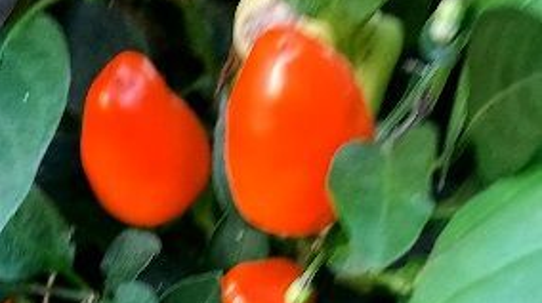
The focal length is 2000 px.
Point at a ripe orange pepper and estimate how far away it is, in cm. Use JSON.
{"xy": [291, 130], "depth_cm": 25.3}
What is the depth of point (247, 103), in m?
0.25
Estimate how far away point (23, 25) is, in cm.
27.6
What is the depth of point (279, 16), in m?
0.26
